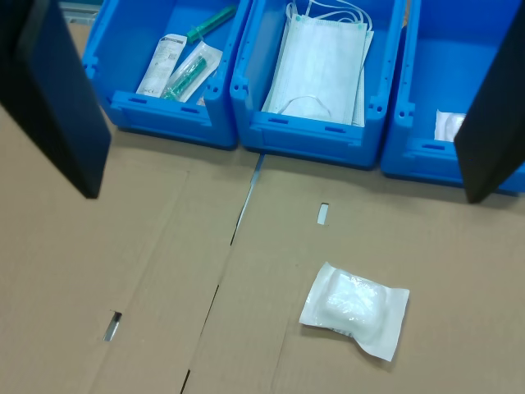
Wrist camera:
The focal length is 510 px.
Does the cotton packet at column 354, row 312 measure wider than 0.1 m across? nope
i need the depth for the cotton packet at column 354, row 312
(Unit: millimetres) It's roughly 432 mm from the lens.
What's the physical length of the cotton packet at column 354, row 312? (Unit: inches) Around 3.4 in long.
